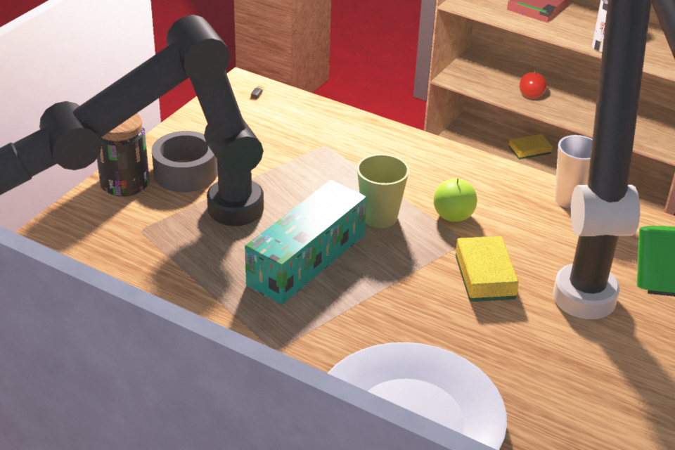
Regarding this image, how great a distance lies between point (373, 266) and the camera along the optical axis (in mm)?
1579

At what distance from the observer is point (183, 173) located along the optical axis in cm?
168.4

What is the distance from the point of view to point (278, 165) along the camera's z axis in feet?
5.810

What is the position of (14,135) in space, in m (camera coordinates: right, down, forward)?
(-0.550, -0.153, 1.844)

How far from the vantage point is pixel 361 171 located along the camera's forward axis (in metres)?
1.633

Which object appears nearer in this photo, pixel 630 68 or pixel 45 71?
pixel 630 68

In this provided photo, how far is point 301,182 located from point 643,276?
0.746 metres

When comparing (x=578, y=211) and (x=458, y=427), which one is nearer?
(x=458, y=427)

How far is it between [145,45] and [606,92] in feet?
3.375

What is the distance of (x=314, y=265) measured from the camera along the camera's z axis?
154.0cm

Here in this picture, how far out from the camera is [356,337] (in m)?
1.463

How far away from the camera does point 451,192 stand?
163.1 cm

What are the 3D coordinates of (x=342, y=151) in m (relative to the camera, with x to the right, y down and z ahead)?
(0.009, -0.123, 1.808)

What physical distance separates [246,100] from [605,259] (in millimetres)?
747

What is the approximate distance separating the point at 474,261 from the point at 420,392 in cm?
24.4

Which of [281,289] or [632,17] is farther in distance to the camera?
[281,289]

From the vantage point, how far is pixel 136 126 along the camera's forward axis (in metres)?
1.633
